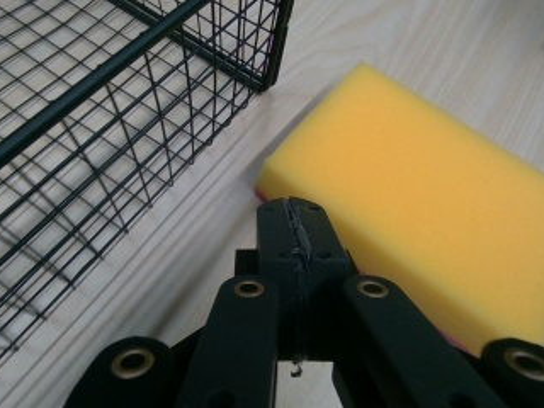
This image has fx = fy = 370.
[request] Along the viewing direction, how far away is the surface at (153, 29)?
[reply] 8.4 centimeters
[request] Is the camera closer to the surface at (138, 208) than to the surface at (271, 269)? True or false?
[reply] False
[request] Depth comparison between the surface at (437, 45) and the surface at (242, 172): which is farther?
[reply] The surface at (437, 45)
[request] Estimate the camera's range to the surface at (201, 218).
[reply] 15.2 centimeters
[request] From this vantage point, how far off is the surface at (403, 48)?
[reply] 21.3 centimeters
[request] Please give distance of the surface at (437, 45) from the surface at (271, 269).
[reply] 20.0 centimeters
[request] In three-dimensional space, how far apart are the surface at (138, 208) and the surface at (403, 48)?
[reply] 17.0 centimeters
